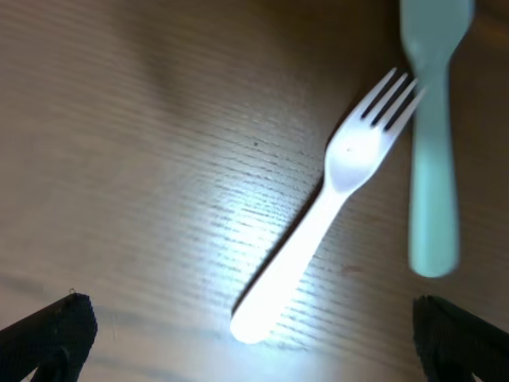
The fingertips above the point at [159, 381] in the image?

Yes.

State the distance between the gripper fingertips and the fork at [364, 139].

That's about 0.101 m.

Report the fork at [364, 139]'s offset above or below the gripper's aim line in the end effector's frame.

It's 0.024 m up in the gripper's frame.

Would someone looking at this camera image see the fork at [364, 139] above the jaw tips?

Yes.

